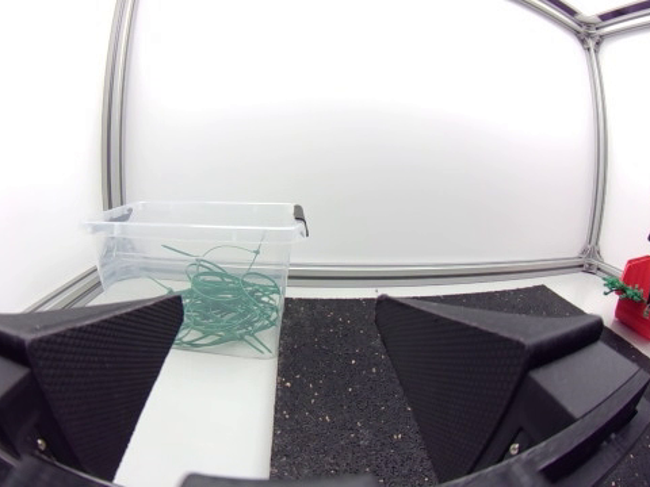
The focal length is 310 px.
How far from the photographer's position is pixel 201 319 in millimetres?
348

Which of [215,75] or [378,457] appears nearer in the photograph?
[378,457]

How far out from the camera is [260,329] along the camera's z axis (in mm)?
360

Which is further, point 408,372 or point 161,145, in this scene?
point 161,145

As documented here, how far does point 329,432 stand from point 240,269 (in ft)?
0.64

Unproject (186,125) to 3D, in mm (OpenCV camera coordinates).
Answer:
(-277, -241, 544)

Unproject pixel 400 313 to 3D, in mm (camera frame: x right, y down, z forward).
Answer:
(24, 22, 95)

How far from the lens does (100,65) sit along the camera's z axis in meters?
0.42

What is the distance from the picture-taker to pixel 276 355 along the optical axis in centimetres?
37.1

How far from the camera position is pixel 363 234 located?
64.6 cm

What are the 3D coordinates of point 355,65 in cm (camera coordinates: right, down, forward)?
(7.4, -35.9, 55.0)

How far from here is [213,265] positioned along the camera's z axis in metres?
0.32

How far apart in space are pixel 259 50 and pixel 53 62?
0.40 m

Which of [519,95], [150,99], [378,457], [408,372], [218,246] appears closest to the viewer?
[408,372]

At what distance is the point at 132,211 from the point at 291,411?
1.278 ft

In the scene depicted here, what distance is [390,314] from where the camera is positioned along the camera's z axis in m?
0.10

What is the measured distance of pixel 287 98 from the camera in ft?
1.82

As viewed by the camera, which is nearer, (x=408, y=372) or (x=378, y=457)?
(x=408, y=372)

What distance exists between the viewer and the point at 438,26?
0.54 meters

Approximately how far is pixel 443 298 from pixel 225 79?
0.60 meters

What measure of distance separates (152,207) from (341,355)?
377 mm

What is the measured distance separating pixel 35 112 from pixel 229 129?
375mm

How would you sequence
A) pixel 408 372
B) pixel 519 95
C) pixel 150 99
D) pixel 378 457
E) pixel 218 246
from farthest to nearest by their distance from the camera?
pixel 519 95, pixel 150 99, pixel 218 246, pixel 378 457, pixel 408 372
